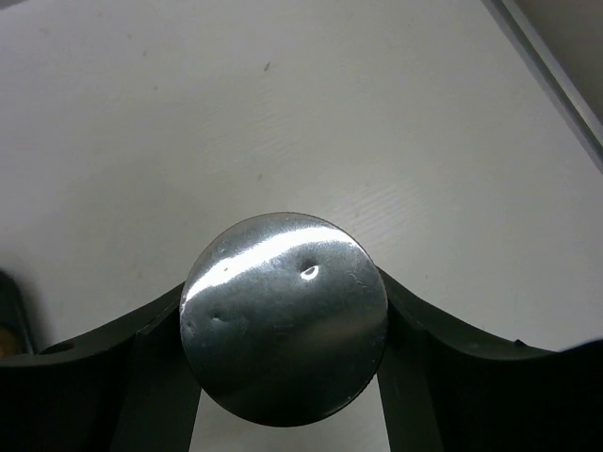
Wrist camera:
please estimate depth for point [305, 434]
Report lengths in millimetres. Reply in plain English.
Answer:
Somewhere near 232 millimetres.
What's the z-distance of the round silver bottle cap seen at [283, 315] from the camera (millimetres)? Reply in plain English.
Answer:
Somewhere near 95 millimetres.
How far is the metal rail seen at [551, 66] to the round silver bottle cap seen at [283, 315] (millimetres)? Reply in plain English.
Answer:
Best guess: 333 millimetres.
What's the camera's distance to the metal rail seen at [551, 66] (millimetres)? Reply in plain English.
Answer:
301 millimetres or so.
